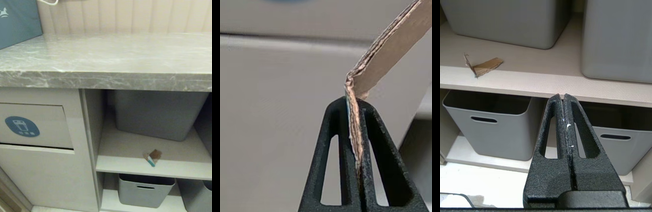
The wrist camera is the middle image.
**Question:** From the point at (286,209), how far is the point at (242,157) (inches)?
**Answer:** 8.5 in

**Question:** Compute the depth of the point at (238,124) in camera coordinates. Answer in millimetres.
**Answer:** 493 mm

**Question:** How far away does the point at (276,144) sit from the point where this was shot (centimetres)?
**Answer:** 53.4 cm

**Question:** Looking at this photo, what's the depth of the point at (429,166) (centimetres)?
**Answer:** 69.4 cm

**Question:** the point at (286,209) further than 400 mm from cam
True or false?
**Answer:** true

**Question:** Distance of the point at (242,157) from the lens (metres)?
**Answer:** 0.560 m

